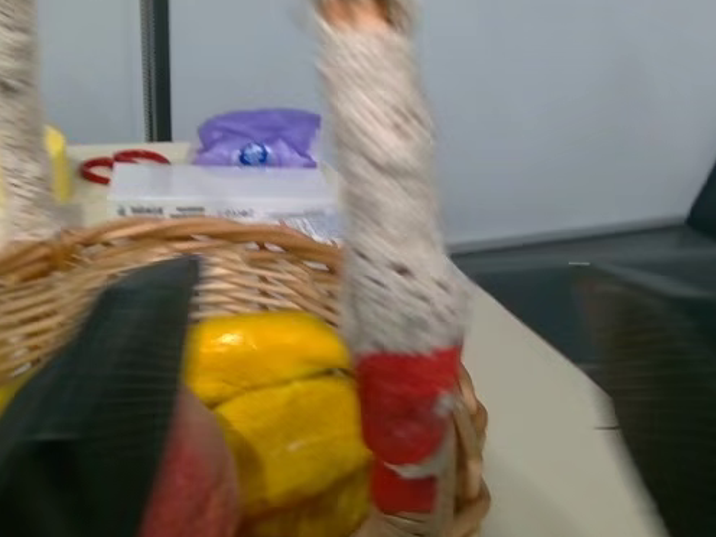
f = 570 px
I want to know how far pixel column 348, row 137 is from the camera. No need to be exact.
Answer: I'd estimate 4 inches.
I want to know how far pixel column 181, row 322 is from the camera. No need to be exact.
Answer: I'd estimate 3 inches.
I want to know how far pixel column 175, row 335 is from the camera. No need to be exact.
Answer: I'd estimate 3 inches.
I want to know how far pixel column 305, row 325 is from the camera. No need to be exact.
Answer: I'd estimate 9 inches.
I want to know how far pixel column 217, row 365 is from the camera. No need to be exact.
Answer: I'd estimate 8 inches.
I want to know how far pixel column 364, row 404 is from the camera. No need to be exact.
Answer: I'd estimate 4 inches.
